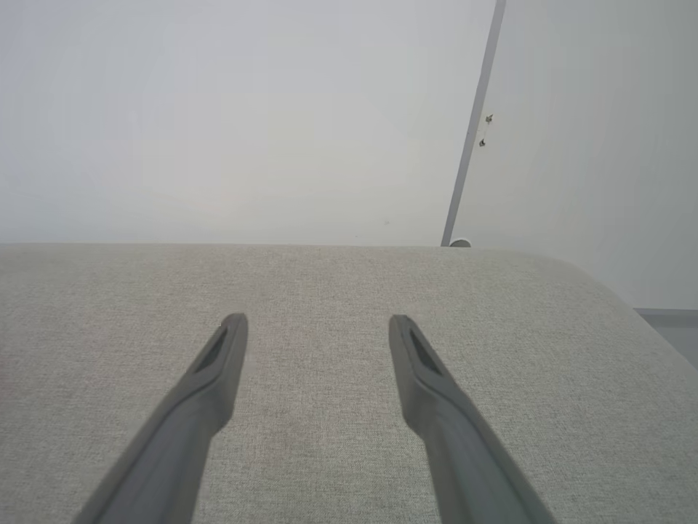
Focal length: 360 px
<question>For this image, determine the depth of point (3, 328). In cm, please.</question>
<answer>approx. 26.9 cm</answer>
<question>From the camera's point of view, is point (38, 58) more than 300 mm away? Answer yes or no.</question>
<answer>yes</answer>
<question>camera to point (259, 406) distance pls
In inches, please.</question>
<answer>approx. 9.2 in</answer>
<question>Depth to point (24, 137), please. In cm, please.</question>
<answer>approx. 48.2 cm</answer>
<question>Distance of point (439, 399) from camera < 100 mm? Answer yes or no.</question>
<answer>yes</answer>
